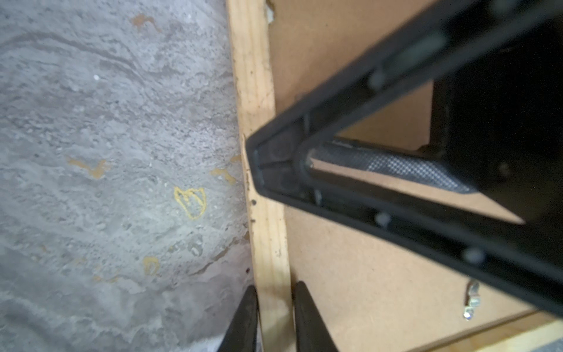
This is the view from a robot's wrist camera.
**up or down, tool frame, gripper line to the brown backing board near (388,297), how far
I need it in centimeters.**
2.2 cm down

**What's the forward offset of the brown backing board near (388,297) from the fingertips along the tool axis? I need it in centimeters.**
roughly 1.4 cm

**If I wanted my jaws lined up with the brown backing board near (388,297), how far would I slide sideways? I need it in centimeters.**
6.8 cm right

